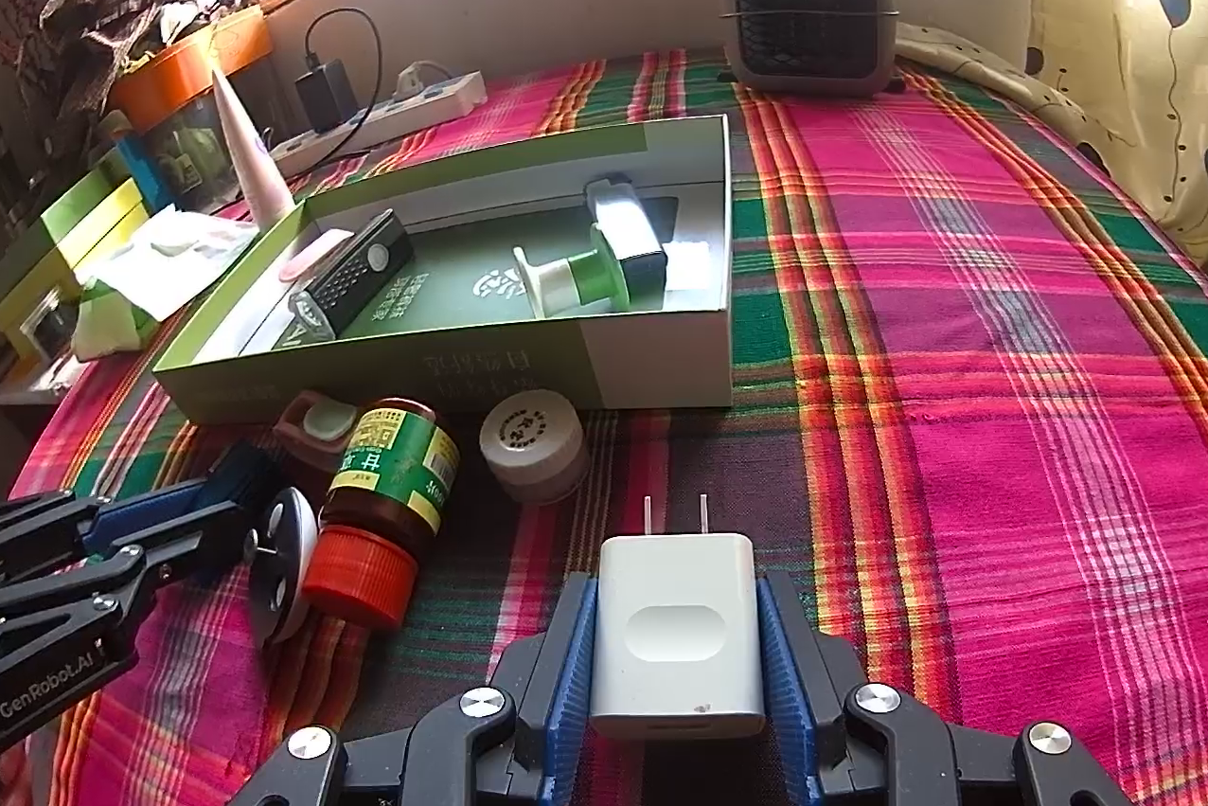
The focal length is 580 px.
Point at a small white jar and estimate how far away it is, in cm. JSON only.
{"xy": [534, 457], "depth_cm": 14.2}
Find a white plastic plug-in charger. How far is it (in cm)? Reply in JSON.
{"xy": [678, 633], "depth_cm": 10.7}
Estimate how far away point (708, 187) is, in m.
0.25
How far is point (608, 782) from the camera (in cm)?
10.6
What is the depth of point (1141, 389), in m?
0.15
